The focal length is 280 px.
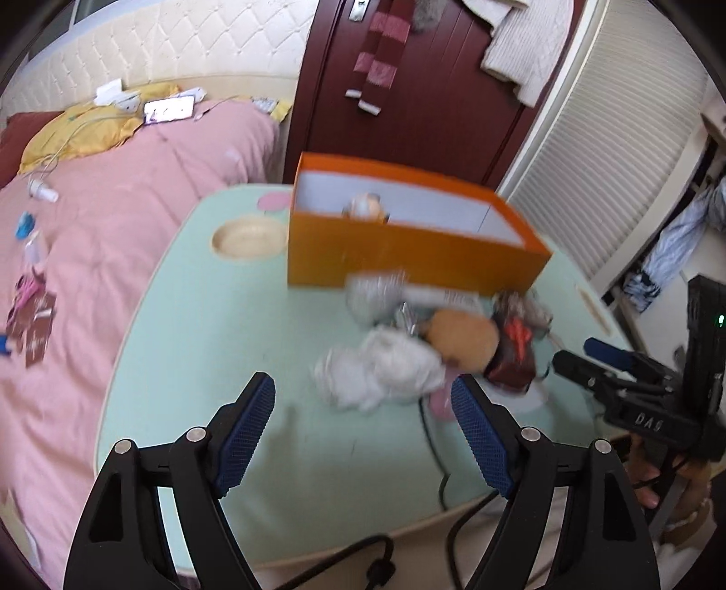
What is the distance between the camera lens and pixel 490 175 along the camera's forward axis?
90.7cm

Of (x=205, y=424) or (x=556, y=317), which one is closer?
(x=205, y=424)

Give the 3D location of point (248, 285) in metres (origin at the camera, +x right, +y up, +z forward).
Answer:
(-0.089, 0.015, 0.208)

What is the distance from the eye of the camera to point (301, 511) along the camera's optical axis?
0.368 ft

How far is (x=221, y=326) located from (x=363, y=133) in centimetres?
85.6

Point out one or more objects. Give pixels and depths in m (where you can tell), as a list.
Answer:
- pink bed (91, 253)
- silver packet (374, 295): 0.186 m
- orange plush (462, 338): 0.179 m
- pale green table (204, 341): 0.166 m
- dark red door (408, 91): 0.681 m
- louvred panel (603, 159)

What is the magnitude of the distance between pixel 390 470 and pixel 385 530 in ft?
0.120

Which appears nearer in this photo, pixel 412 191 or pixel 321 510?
pixel 321 510

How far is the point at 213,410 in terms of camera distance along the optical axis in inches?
5.43

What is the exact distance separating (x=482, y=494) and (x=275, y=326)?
0.178m

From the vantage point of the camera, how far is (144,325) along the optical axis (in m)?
0.159

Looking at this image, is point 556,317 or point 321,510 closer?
point 321,510

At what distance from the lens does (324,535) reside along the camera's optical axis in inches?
4.14

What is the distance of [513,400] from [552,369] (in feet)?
0.234

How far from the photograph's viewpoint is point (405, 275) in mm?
215

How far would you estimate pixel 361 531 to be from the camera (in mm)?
110

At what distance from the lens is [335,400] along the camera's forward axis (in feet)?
0.514

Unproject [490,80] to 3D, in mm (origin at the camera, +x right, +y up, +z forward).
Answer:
(428, 734, 621)
